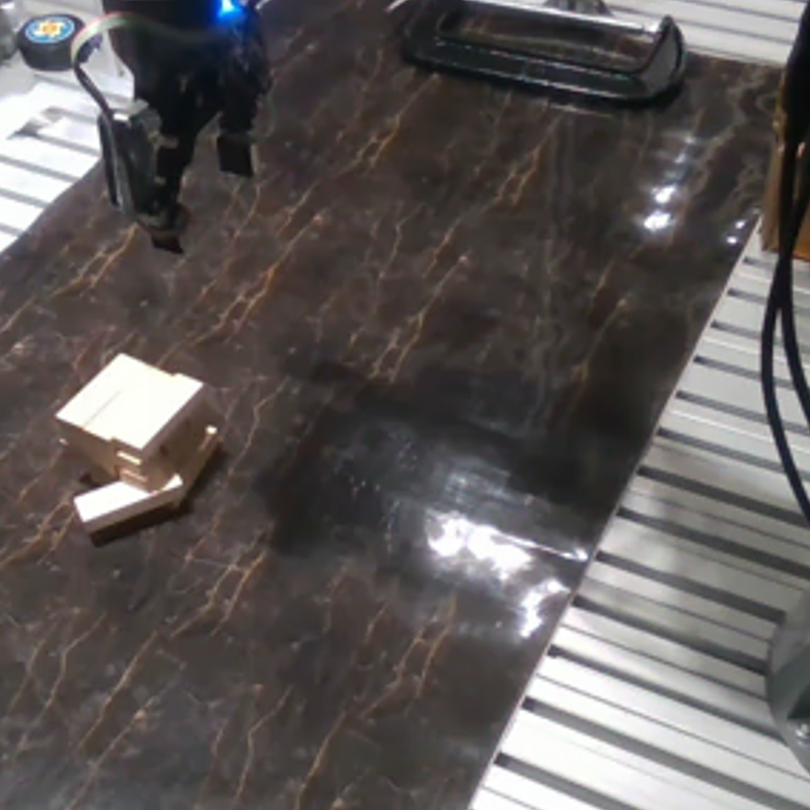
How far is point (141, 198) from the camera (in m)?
0.75
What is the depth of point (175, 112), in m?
0.75
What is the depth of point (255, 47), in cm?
80.6
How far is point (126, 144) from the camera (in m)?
0.73
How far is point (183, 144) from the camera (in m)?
0.76
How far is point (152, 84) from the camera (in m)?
0.73
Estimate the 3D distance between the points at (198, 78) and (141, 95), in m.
0.04
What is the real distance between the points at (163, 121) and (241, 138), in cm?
10.0
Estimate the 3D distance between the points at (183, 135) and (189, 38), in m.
0.06
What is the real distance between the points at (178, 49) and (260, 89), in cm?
12.0
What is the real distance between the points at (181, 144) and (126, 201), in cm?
4.6
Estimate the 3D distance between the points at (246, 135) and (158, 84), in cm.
11.1
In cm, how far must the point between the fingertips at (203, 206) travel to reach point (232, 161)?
4.3
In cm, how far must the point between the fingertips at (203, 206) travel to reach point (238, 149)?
4.6
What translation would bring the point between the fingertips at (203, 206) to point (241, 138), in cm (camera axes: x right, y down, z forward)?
2.3, -4.5, 0.4
